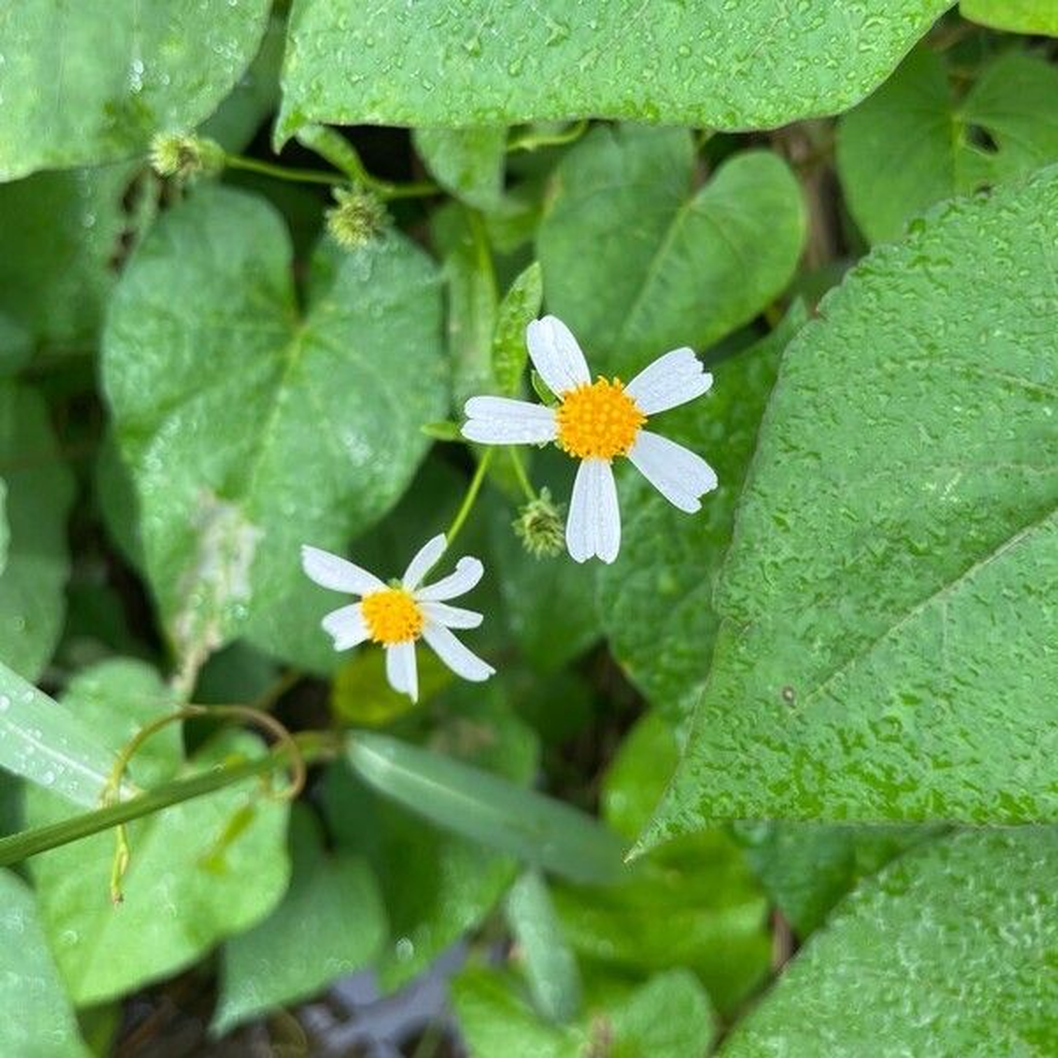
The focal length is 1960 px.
Let me know the length of the white petal located at x=593, y=514.
1.2 cm
How wide is the large broad leaf located at x=263, y=411, so I know how far to open the claw?
A) 9.6 cm
B) 39.4 cm
C) 19.4 cm
D) 4.7 cm
D)
The white petal located at x=593, y=514: how wide?
0.6 cm
